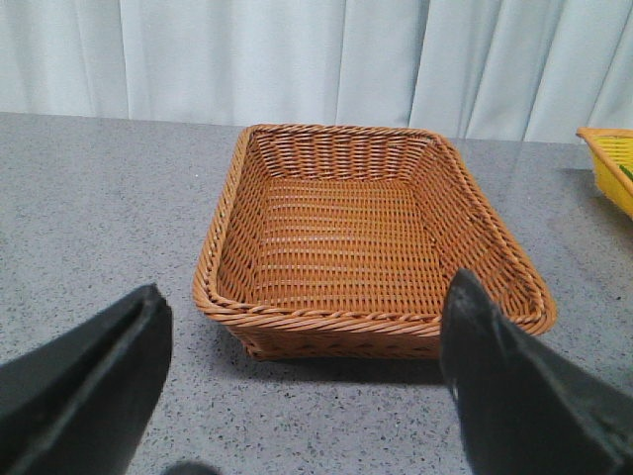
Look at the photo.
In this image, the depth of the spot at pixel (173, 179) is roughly 58.8 cm.
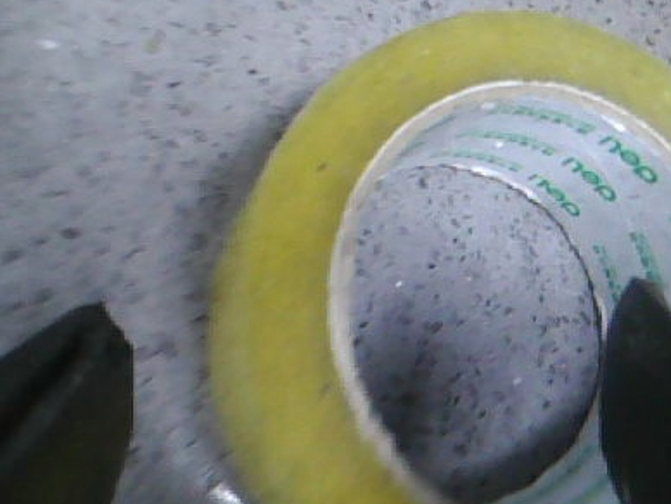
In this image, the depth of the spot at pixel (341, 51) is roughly 20.1 cm.
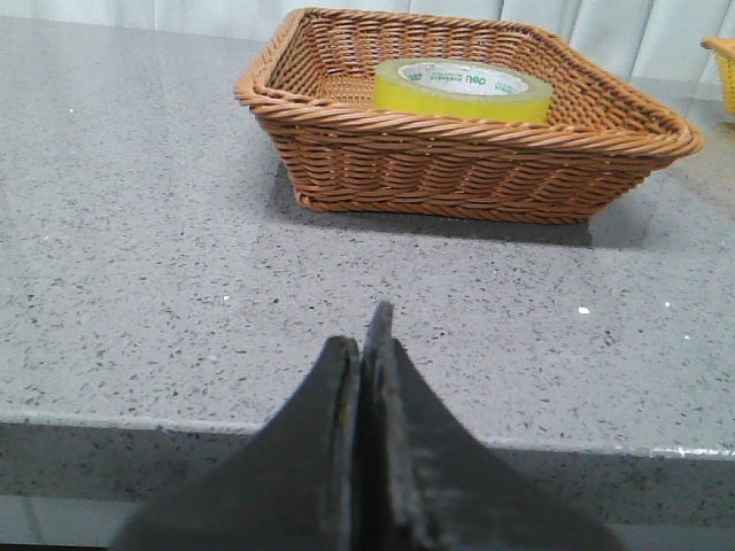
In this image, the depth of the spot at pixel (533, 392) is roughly 20.8 cm.
